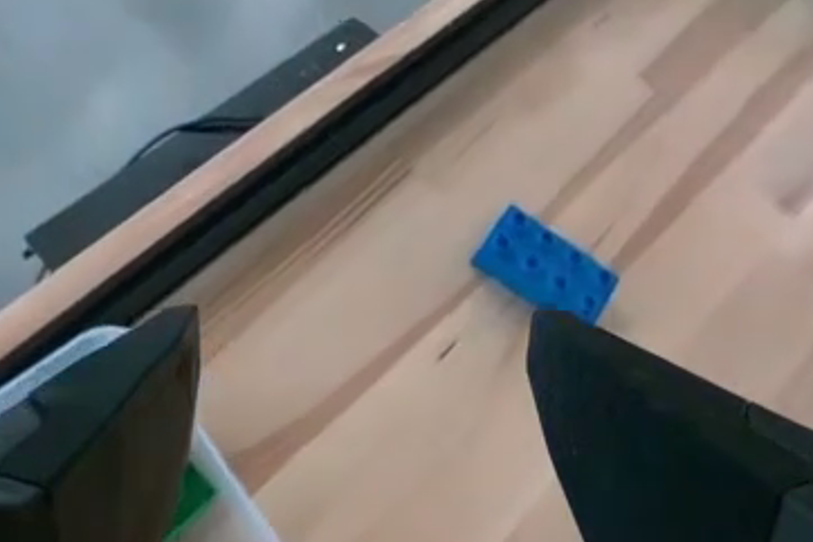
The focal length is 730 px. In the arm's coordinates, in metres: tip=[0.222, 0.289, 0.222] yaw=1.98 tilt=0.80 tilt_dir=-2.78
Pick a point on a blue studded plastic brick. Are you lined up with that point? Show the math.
Blue studded plastic brick: at (526, 257)
Spot straight below the gripper: (311, 492)
Error right in the picture ~ 0.103 m
Error up in the picture ~ 0.105 m
Picture right, in the arm's axes = (cos(yaw), sin(yaw)) = (cos(1.98), sin(1.98)) = (-0.398, 0.917)
Picture up, in the arm's axes = (-sin(yaw), cos(yaw)) = (-0.917, -0.398)
Move = error right * picture right + error up * picture up = 0.103 * (-0.398, 0.917) + 0.105 * (-0.917, -0.398) = (-0.137, 0.053) m
Goal = tip + move = (0.222, 0.289) + (-0.137, 0.053) = (0.085, 0.342) m
Length of the move = sqrt((-0.137)**2 + 0.053**2) = 0.147 m
Lined up (within 0.02 m)? 0.147 >= 0.02, so no
